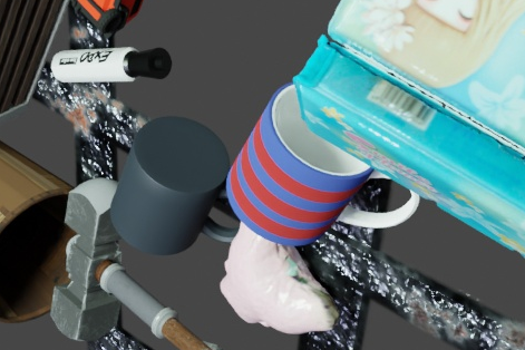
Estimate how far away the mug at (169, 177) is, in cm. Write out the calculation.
Opposite edges: (194, 121), (145, 253)
Real size ~ 10.4 cm
Apparent size = sqrt((194 - 145)**2 + (253 - 121)**2) = 141 px
Focal length ~ 1020 px
Distance from the camera = focal length * real size / apparent size = 1020 * 10.4 / 141 = 75.2 cm
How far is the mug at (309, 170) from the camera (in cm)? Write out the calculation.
Opposite edges: (273, 94), (411, 216)
Real size ~ 11.5 cm
Apparent size = sqrt((411 - 273)**2 + (216 - 94)**2) = 184 px
Distance from the camera = focal length * real size / apparent size = 1020 * 11.5 / 184 = 63.8 cm
